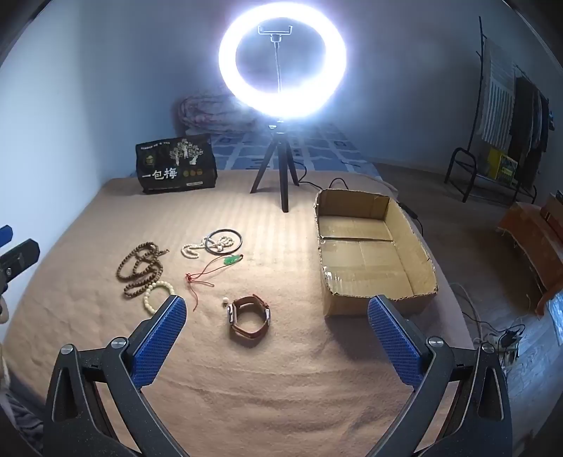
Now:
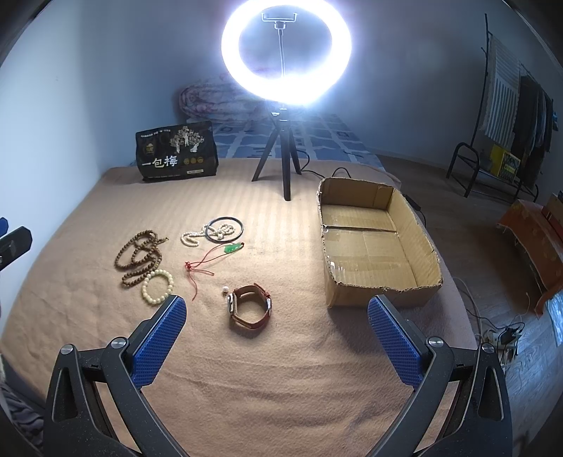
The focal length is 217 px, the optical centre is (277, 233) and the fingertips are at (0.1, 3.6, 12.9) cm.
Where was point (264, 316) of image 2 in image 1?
[263, 326]
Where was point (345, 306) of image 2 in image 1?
[342, 315]
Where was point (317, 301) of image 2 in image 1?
[314, 311]
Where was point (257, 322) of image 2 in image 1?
[256, 331]
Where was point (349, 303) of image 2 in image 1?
[346, 312]
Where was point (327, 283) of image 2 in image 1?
[324, 294]
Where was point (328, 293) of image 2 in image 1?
[325, 303]
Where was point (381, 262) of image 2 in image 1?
[378, 271]
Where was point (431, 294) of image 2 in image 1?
[427, 301]
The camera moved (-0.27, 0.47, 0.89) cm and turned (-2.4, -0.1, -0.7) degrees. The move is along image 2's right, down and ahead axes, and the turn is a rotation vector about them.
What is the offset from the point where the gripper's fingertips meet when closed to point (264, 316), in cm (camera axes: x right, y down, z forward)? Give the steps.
Same point in image 1: (263, 326)
Lens distortion: small
With the camera's turn undone = (263, 326) rotated by (2.4, 0.1, 0.7) degrees = (263, 315)
Shift in x = 263 - 264 = -1 px, too small to triangulate
Estimated depth: about 25.2 cm
Right of the camera: about -1.6 cm
Down from the camera: about 10.2 cm
From the fingertips = (right, down, depth) - fingertips = (-1.6, 10.2, 25.2) - (0.1, 3.6, 12.9) = (-1.7, 6.6, 12.3) cm
Between the fingers? no
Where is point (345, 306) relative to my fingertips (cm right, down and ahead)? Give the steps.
Same point in image 1: (342, 315)
Lens distortion: small
With the camera's turn undone = (342, 315) rotated by (2.4, 0.1, 0.7) degrees = (341, 306)
Shift in x = 341 - 345 = -4 px, too small to triangulate
Estimated depth: about 27.2 cm
Right of the camera: about 9.2 cm
Down from the camera: about 9.9 cm
From the fingertips = (right, down, depth) - fingertips = (9.2, 9.9, 27.2) - (0.1, 3.6, 12.9) = (9.1, 6.3, 14.3) cm
Between the fingers? no
